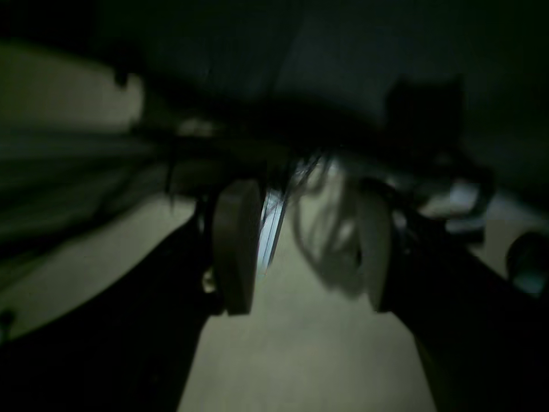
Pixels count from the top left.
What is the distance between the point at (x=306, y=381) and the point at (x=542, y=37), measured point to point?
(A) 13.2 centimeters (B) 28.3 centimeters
(B)

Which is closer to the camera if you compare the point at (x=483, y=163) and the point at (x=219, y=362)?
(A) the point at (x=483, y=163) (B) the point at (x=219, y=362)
(A)

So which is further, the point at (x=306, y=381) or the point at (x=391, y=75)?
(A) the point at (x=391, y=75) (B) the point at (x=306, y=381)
(B)

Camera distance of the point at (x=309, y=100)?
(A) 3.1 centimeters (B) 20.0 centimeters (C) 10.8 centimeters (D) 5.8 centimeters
(B)

